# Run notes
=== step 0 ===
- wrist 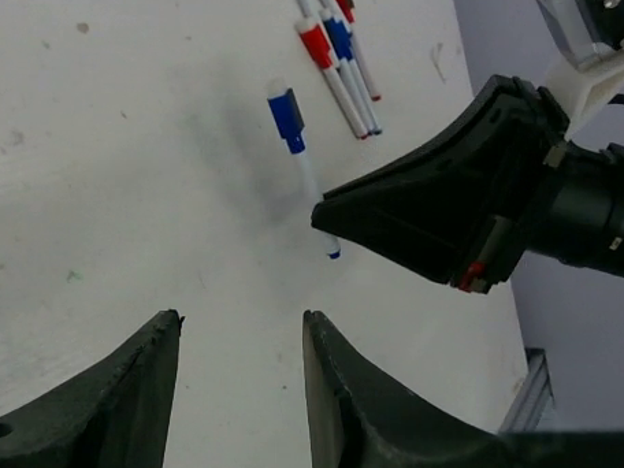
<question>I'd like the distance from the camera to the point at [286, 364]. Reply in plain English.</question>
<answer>That's 36.6 centimeters.</answer>
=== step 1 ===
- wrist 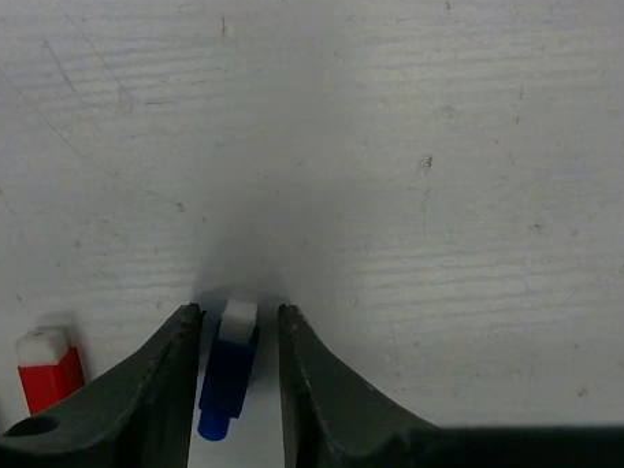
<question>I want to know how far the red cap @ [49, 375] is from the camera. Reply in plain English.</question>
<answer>It's roughly 14.3 centimeters from the lens.</answer>
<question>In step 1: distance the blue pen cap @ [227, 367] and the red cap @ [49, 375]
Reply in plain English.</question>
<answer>approx 5.0 centimeters</answer>
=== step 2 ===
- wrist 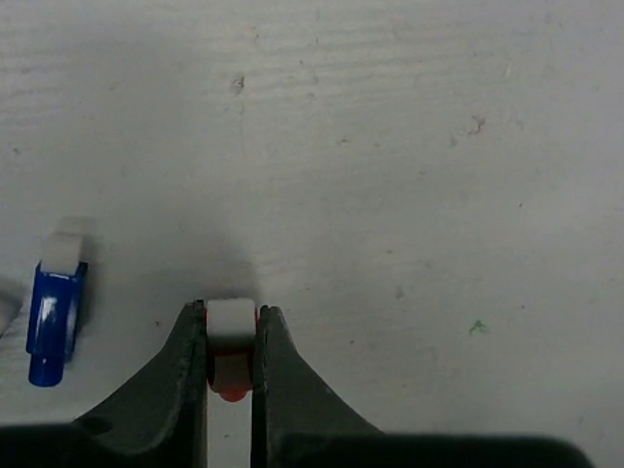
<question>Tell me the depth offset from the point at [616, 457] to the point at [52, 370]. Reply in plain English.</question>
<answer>Depth difference is -8.2 centimeters.</answer>
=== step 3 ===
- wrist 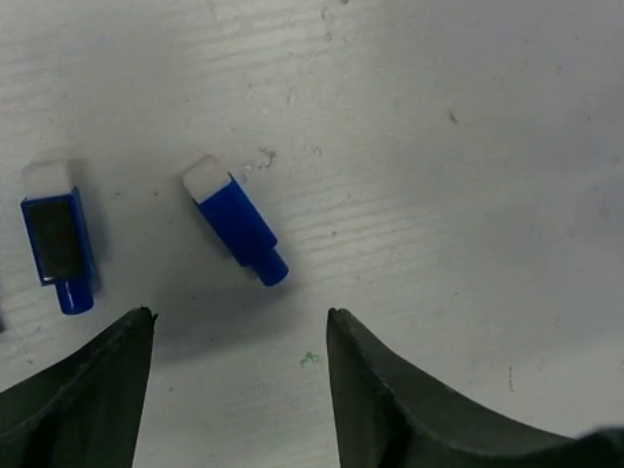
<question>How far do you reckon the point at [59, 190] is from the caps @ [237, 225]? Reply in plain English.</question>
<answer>Roughly 4.8 centimeters.</answer>
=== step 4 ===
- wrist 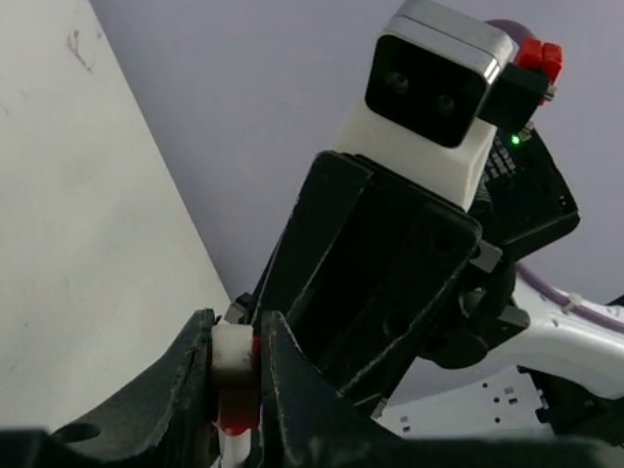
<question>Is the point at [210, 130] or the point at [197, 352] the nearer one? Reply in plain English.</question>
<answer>Going with the point at [197, 352].</answer>
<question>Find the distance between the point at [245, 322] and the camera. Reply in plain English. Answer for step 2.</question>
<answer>Somewhere near 13.3 centimeters.</answer>
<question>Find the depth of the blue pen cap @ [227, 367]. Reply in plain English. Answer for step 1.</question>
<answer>14.2 centimeters from the camera.</answer>
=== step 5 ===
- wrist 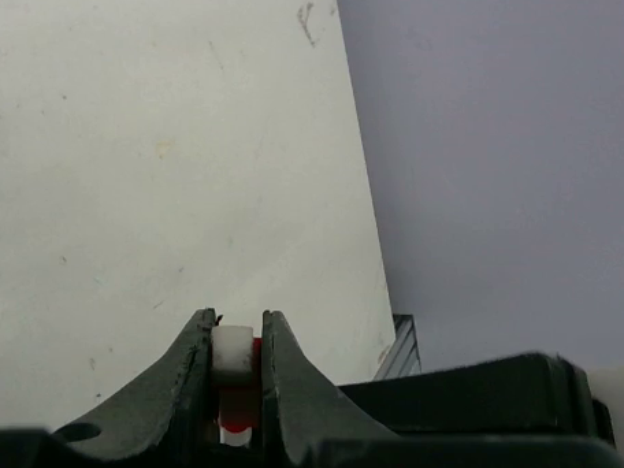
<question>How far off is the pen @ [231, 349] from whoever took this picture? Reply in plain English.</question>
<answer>It's 11.9 centimeters away.</answer>
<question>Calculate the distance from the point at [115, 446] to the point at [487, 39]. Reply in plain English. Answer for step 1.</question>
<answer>Straight line: 12.0 centimeters.</answer>
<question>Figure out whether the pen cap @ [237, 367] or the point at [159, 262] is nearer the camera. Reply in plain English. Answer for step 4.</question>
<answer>The pen cap @ [237, 367] is nearer.</answer>
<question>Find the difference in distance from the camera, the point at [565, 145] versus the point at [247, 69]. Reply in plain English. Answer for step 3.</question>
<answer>Estimated 3.7 centimeters.</answer>
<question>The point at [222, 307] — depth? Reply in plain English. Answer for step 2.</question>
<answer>Somewhere near 13.6 centimeters.</answer>
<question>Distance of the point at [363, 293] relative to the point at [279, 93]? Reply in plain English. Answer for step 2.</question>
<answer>About 6.7 centimeters.</answer>
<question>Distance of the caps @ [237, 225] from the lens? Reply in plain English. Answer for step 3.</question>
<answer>I'd say 14.6 centimeters.</answer>
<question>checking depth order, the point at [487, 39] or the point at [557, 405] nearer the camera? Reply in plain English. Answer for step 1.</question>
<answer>The point at [487, 39], by the look of it.</answer>
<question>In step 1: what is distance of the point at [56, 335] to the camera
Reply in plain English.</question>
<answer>14.7 centimeters, roughly.</answer>
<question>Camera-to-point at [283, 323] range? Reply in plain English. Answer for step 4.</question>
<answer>13.1 centimeters, roughly.</answer>
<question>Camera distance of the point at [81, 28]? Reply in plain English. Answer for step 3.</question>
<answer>13.0 centimeters or so.</answer>
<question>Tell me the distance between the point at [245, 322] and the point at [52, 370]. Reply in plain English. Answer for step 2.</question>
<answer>Best guess: 5.5 centimeters.</answer>
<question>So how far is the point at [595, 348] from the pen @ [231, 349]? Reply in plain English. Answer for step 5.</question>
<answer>Around 72.3 centimeters, point to point.</answer>
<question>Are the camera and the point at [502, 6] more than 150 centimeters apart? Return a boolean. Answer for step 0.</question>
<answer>False</answer>
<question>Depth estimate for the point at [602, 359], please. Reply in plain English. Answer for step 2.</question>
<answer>20.5 centimeters, roughly.</answer>
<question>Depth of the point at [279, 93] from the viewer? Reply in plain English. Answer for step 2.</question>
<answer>14.7 centimeters, roughly.</answer>
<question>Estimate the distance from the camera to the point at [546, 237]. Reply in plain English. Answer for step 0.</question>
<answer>About 25.7 centimeters from the camera.</answer>
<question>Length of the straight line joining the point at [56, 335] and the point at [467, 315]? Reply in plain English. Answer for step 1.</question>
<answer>Somewhere around 11.6 centimeters.</answer>
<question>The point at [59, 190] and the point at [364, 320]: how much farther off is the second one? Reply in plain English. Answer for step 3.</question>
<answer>Close to 4.3 centimeters.</answer>
